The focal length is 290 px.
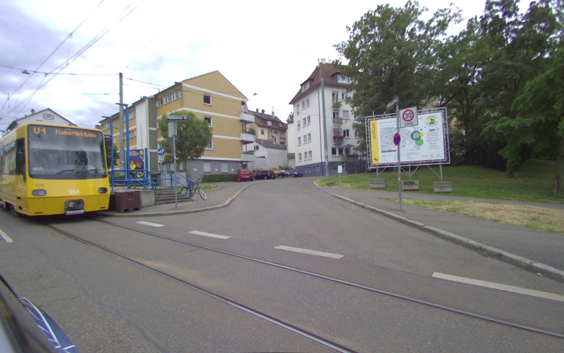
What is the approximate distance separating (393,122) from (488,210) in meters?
11.8

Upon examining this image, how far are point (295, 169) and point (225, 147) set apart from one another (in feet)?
63.2

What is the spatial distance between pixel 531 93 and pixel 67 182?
23.9m

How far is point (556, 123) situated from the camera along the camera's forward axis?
679 inches

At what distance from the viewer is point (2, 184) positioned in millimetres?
11930

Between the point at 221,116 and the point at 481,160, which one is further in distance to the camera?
the point at 221,116

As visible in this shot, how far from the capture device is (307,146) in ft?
164

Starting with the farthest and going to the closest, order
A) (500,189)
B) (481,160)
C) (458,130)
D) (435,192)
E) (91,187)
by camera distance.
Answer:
(458,130) > (481,160) > (500,189) > (435,192) > (91,187)

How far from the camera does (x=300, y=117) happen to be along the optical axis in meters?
52.2

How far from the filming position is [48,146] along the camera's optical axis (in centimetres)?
1020

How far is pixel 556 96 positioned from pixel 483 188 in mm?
6756

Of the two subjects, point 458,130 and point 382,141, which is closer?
point 382,141

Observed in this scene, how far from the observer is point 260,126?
2750 inches

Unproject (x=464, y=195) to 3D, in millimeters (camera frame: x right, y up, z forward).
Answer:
(11550, -1191, 18140)

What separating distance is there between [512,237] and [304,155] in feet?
151

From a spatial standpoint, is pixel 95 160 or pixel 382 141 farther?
pixel 382 141

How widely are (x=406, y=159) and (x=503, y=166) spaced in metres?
12.8

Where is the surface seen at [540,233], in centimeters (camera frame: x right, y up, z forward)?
(564, -120, 630)

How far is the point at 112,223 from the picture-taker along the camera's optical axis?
9.99 meters

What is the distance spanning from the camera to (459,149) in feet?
97.4

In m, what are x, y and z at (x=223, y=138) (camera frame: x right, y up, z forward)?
(-7.08, 4.74, 38.29)

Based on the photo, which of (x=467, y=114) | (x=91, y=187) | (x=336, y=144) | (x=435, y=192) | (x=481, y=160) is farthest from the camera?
(x=336, y=144)

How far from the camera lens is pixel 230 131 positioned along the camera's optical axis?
129ft
